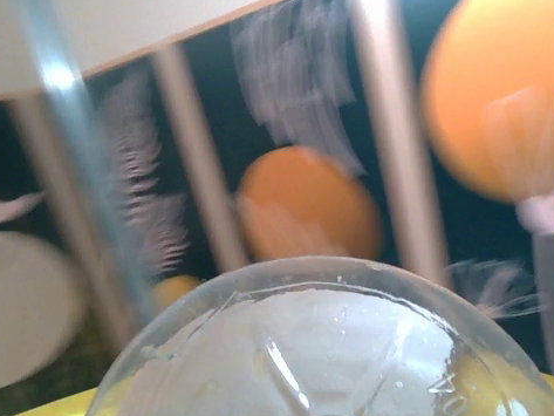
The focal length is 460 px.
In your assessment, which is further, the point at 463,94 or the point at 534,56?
the point at 463,94

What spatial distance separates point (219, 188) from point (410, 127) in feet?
1.123

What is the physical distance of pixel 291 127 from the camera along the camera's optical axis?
648 millimetres

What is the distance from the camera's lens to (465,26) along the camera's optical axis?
1.570 feet

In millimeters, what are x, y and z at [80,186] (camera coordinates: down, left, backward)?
(-40, 372, -902)

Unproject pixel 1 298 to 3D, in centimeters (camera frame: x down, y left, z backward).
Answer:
(14.9, 45.4, -78.6)

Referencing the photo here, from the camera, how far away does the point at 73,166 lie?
2.933ft

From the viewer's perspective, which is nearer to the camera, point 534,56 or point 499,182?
point 534,56

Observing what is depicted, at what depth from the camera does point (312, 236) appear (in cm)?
70.0

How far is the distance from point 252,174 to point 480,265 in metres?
0.354

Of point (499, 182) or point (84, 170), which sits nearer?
point (499, 182)

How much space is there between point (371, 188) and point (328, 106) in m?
0.122

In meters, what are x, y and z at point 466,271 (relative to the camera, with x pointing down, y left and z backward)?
(0.082, -0.245, -0.579)

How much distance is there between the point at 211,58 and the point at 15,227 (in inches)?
17.67

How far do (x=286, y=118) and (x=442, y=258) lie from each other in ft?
0.928

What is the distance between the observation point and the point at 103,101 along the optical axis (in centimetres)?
85.2

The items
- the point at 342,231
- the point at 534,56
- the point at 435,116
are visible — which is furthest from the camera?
the point at 342,231

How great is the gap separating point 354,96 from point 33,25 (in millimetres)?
607

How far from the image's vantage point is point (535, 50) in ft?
1.475

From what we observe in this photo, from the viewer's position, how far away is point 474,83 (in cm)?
49.3

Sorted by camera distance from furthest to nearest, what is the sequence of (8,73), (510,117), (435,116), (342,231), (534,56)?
(8,73)
(342,231)
(435,116)
(510,117)
(534,56)

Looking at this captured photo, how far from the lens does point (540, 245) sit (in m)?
0.515

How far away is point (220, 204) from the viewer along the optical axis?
2.570 ft
